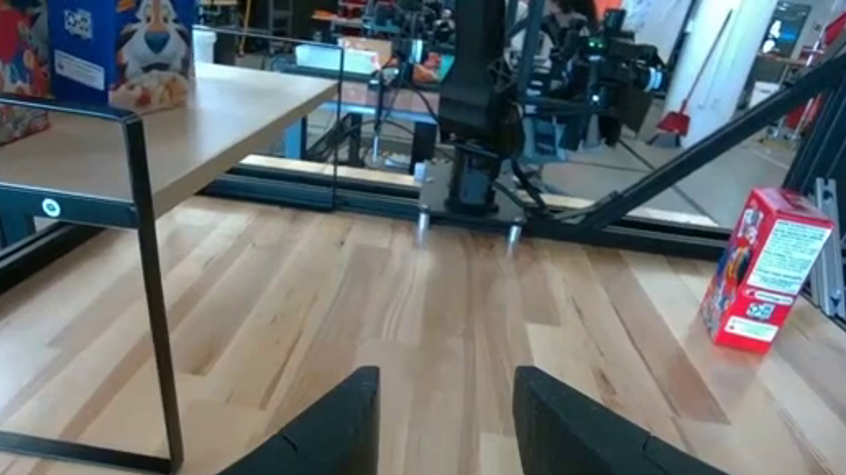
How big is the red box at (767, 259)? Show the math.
Physical size: about 13.2 cm
Endpoints: (725, 344), (799, 195)
Size in pixels = sqrt((799 - 725)^2 + (344 - 195)^2) = 166 px
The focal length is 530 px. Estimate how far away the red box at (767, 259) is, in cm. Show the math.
Depth = focal length * physical size / size in pixels = 530 * 13.2 / 166 = 42.1 cm
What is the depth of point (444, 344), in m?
0.413
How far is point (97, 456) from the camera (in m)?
0.281
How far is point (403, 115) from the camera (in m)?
1.601
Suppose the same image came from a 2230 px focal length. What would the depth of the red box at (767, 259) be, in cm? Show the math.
Depth = focal length * physical size / size in pixels = 2230 * 13.2 / 166 = 177.3 cm
